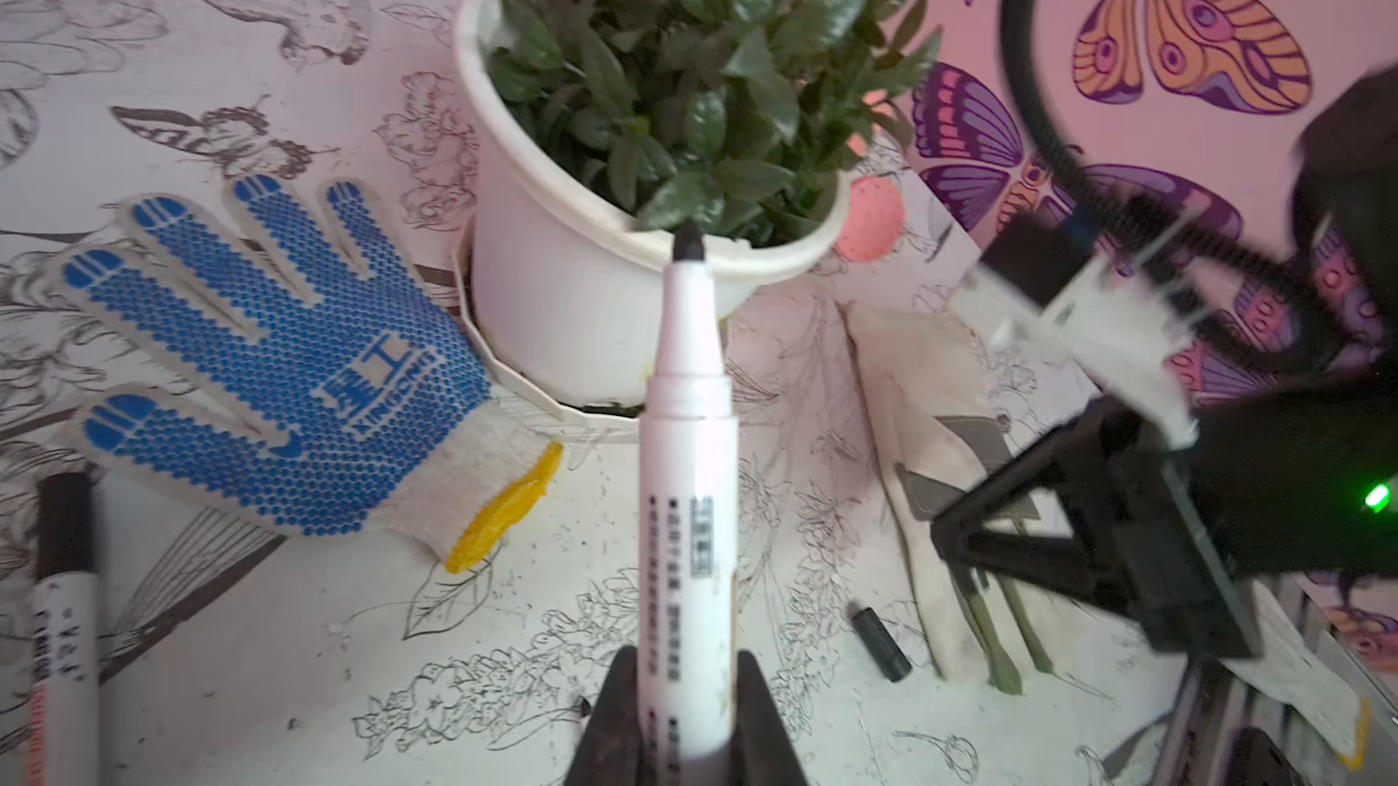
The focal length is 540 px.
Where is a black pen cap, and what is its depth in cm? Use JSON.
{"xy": [63, 489], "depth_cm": 18.8}
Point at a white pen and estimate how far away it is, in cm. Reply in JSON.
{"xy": [689, 429], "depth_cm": 6.7}
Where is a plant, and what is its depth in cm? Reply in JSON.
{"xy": [694, 84], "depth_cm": 16.4}
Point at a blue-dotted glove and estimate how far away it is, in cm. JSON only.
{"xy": [368, 435], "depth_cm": 24.1}
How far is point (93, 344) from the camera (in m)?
0.221
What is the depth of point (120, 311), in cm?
22.5
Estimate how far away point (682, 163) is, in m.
0.183
